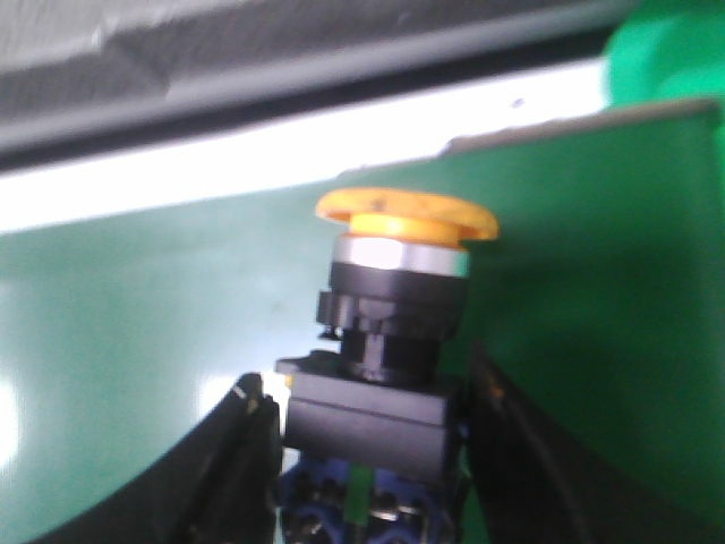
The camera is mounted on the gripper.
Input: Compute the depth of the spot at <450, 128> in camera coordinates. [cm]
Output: Its depth is about 22.5cm.
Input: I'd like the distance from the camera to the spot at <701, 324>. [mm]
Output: The depth is 151mm.
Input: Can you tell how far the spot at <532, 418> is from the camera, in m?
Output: The depth is 0.089m.
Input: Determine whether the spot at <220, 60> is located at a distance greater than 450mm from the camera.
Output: No
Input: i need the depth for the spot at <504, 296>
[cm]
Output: Close to 16.2cm.
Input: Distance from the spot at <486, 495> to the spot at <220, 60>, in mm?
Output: approx 177mm
